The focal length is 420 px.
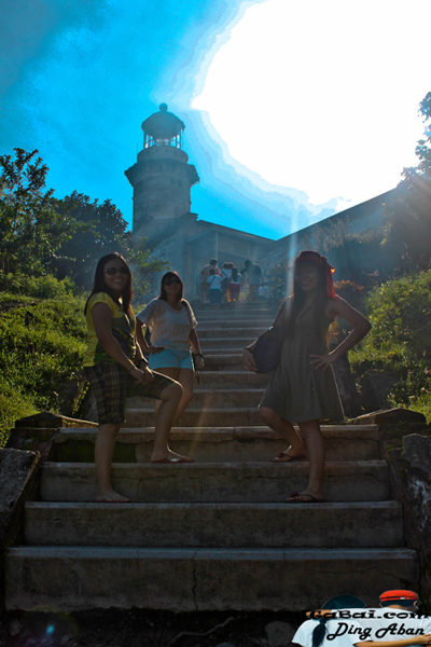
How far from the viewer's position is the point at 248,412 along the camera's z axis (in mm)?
3834

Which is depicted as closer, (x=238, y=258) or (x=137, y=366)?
(x=137, y=366)

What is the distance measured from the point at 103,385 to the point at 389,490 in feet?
6.76

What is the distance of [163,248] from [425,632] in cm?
2832

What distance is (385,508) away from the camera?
259 cm

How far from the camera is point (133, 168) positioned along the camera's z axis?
125ft

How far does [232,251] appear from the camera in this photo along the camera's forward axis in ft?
83.1

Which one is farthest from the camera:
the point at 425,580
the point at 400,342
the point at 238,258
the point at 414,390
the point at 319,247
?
the point at 238,258

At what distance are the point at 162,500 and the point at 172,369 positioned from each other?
1.11 meters

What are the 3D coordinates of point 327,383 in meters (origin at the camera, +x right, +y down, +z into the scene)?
(0.77, 0.41, 2.90)

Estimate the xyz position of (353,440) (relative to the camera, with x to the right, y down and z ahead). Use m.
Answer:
(1.05, 0.89, 3.21)

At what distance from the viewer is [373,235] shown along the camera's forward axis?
17.7m

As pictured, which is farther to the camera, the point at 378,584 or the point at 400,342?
the point at 400,342

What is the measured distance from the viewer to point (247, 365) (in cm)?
308

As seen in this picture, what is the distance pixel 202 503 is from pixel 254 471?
42cm

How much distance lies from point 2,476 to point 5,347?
3337mm

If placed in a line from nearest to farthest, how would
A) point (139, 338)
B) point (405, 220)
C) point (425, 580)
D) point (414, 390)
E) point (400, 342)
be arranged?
point (425, 580), point (139, 338), point (414, 390), point (400, 342), point (405, 220)

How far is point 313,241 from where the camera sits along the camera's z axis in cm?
2153

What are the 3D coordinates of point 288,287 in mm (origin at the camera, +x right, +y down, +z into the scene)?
(2781, -1380, 16094)

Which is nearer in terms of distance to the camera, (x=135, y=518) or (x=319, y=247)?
(x=135, y=518)

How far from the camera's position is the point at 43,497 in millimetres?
2951

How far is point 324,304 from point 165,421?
1404 millimetres

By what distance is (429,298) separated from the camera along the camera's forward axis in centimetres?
734
